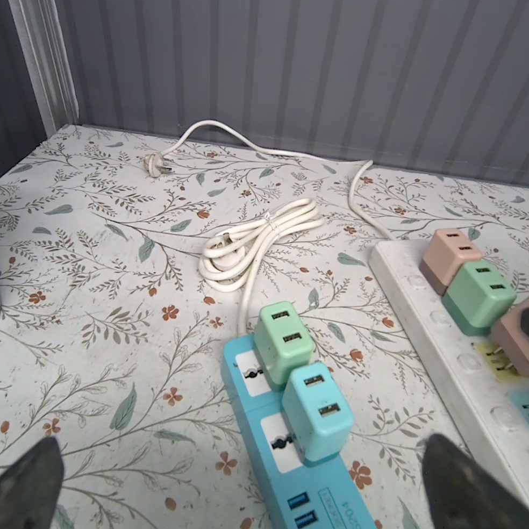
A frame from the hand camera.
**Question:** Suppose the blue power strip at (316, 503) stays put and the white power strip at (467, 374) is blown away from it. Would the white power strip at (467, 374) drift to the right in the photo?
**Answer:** yes

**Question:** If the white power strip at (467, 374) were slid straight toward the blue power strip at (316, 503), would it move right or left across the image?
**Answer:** left

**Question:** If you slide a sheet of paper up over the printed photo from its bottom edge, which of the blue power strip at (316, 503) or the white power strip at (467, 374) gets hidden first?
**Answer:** the blue power strip

